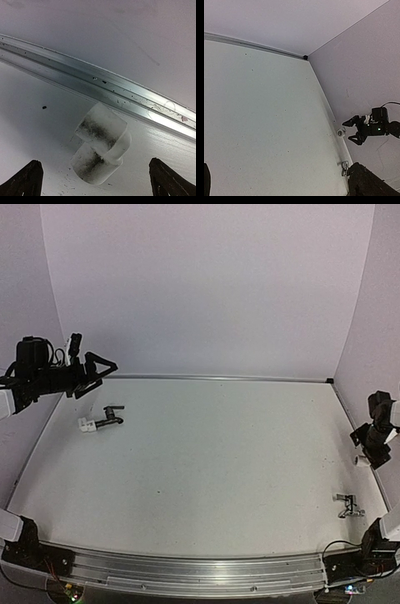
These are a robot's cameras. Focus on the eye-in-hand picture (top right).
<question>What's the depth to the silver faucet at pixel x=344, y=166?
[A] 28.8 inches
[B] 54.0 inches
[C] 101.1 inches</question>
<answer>A</answer>
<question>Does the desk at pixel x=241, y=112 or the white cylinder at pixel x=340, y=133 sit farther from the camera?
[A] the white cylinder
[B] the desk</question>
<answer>A</answer>
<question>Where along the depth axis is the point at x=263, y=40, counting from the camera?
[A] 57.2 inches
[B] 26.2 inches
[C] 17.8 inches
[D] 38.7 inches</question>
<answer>B</answer>
